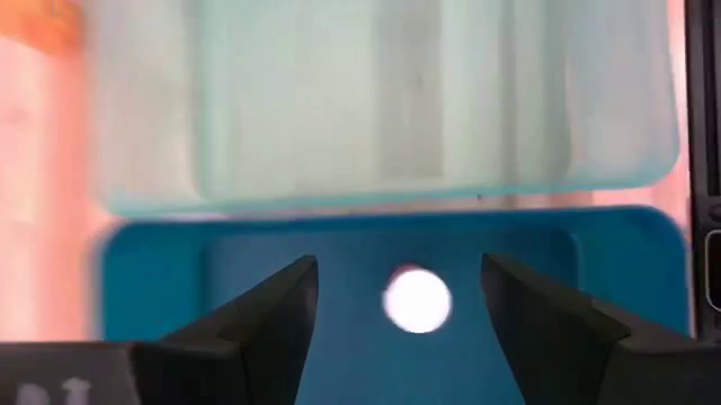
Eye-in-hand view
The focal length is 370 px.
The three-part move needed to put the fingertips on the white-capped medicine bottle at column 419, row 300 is 0.013 m right, 0.036 m down and 0.036 m forward.
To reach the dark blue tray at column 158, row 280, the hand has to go left.
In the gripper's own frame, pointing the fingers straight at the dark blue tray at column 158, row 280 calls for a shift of 0.118 m left and 0.046 m down.
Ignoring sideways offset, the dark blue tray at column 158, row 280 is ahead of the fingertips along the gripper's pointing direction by 0.068 m.
